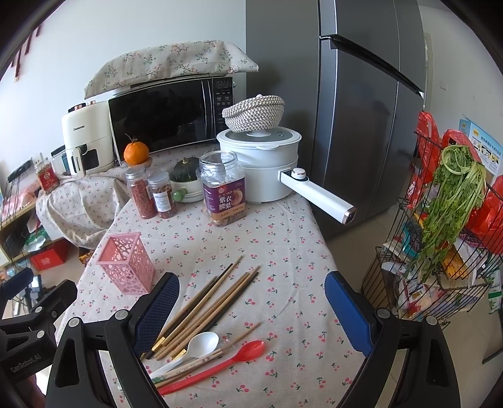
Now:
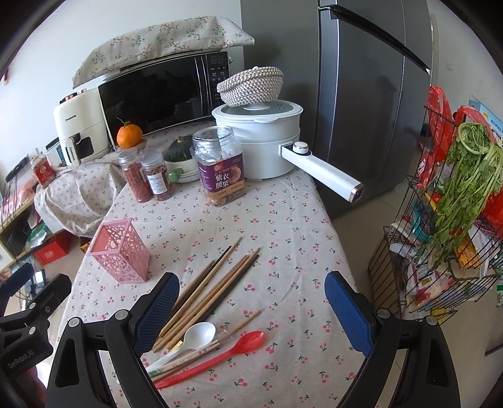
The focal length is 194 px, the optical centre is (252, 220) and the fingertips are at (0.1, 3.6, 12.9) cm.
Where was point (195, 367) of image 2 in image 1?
[198, 374]
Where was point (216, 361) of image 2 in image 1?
[218, 368]
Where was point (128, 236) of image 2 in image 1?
[135, 249]
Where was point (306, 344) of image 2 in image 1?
[304, 353]
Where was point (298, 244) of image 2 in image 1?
[295, 263]
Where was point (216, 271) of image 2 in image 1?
[218, 286]
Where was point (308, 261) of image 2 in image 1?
[304, 278]
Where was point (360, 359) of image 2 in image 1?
[357, 363]
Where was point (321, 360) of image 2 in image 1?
[318, 367]
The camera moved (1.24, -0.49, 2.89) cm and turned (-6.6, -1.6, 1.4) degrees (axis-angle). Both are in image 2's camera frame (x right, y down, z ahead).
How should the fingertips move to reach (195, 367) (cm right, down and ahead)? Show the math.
In image 1: (198, 374)
Lens distortion: too large to triangulate
Depth by eye ≈ 20.1 cm
Right of the camera ≈ -7.9 cm
Down from the camera ≈ 20.2 cm
From the fingertips = (right, down, depth) − fingertips = (-7.9, 20.2, 20.1) − (0.1, 3.6, 12.9) = (-8.0, 16.6, 7.2) cm
If I closed now, would that point be between the fingertips? no
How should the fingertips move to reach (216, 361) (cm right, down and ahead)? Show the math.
In image 1: (218, 368)
Lens distortion: too large to triangulate
Depth by eye ≈ 20.8 cm
Right of the camera ≈ -4.9 cm
Down from the camera ≈ 19.0 cm
From the fingertips = (right, down, depth) − fingertips = (-4.9, 19.0, 20.8) − (0.1, 3.6, 12.9) = (-5.0, 15.4, 7.9) cm
If I closed now, would that point be between the fingertips? no
